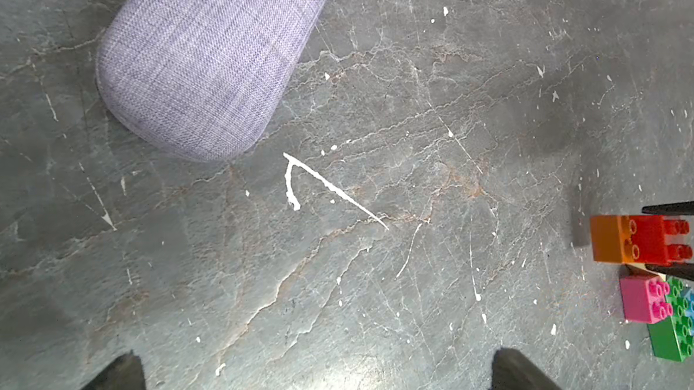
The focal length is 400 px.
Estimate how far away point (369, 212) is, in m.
0.20
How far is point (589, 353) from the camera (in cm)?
29.5
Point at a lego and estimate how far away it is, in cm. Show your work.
Location: (646, 290)
Endpoints: (623, 302), (667, 294)
Size in pixels = sqrt((667 - 623)^2 + (302 - 294)^2) = 45 px
Real size: about 3.6 cm
Depth = focal length * real size / size in pixels = 400 * 3.6 / 45 = 32.0 cm
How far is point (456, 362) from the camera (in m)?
0.22
